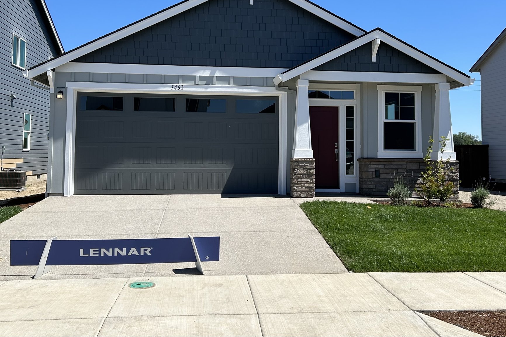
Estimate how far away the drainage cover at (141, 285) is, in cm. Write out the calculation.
Opposite edges: (128, 285), (155, 284)
Actual size: about 31.0 cm
Apparent size = sqrt((155 - 128)^2 + (285 - 284)^2) = 27 px
Focal length: about 500 px
Distance = focal length * actual size / apparent size = 500 * 31.0 / 27 = 574.1 cm
